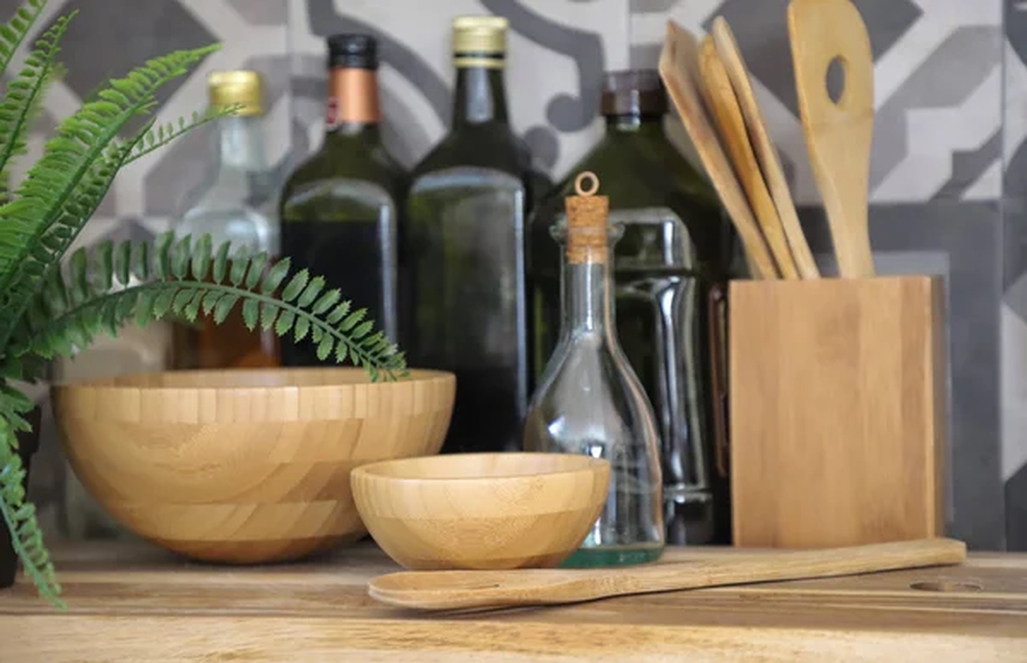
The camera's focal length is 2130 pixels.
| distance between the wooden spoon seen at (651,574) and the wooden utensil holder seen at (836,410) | 16.8 cm |
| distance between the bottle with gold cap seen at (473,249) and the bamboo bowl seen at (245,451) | 23.1 cm |
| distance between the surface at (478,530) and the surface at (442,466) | 8.3 cm |
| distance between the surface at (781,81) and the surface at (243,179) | 33.9 cm |
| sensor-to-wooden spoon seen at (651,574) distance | 105.8 cm |
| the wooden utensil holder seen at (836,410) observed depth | 116.2 cm |
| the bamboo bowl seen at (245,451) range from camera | 109.8 cm |
